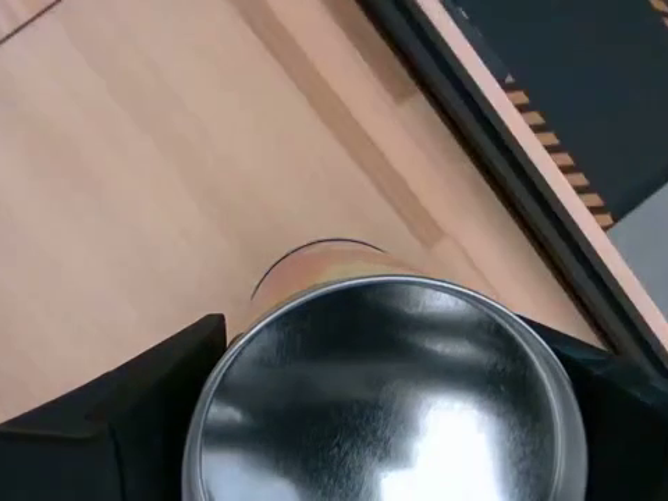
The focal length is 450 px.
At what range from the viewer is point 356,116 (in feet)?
0.837

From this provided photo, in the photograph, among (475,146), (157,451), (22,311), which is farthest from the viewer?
(475,146)

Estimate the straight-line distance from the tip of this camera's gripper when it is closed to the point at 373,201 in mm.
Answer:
114

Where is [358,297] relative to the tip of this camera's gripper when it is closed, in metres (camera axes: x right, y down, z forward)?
(-0.004, -0.011, -0.029)

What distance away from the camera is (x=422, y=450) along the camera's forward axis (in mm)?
77

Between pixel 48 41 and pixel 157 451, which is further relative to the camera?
pixel 48 41

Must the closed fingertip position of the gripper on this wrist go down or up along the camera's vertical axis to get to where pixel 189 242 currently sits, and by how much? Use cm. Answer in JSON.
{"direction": "up", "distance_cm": 2.3}

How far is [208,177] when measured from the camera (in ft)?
0.681

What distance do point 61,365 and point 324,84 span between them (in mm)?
195

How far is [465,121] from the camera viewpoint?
24.6cm

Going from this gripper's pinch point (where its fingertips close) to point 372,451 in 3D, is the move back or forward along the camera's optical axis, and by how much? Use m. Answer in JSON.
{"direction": "back", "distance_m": 0.033}

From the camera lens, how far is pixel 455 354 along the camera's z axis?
7.9 centimetres

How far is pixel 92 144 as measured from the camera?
204 millimetres

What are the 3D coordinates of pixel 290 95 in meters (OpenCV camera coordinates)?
(-0.021, -0.072, 0.211)

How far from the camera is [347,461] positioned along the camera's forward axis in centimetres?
7.6

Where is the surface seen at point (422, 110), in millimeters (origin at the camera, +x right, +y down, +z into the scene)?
(50, -80, 259)

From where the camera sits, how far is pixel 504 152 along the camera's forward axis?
24.8 centimetres

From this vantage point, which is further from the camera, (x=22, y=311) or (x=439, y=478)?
(x=22, y=311)

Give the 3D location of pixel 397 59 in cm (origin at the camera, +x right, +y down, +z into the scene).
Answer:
(3.6, -10.9, 25.8)

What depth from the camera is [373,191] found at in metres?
0.214

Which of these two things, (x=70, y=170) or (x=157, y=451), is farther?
(x=70, y=170)

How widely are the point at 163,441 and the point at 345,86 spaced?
0.732 ft

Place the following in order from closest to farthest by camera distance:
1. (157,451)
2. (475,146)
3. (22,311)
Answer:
1. (157,451)
2. (22,311)
3. (475,146)

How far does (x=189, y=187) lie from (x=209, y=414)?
0.496 ft

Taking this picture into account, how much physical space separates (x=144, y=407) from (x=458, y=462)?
0.053 m

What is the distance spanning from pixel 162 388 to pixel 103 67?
0.614ft

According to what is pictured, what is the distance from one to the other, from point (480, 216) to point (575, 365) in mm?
190
